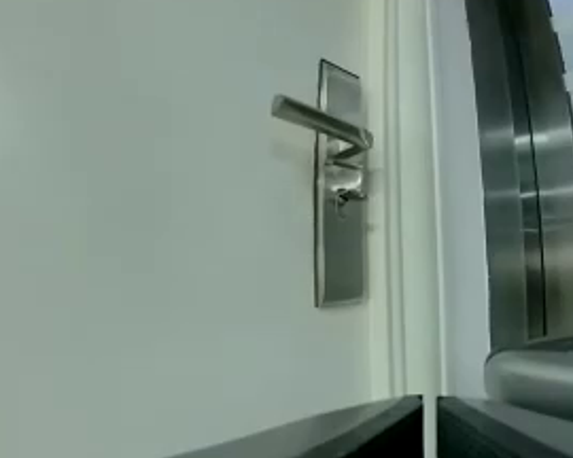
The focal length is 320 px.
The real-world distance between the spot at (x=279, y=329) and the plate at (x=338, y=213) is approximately 16 cm.
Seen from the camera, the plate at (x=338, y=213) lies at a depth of 41 cm.
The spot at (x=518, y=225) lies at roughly 52 cm from the camera.
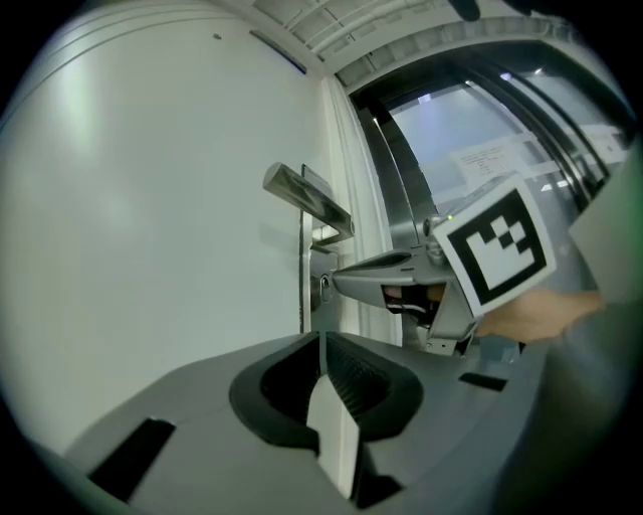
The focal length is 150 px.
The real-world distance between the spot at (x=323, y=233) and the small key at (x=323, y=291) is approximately 8 cm.
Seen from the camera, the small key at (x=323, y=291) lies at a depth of 20 cm.
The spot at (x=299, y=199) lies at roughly 12 cm from the camera.
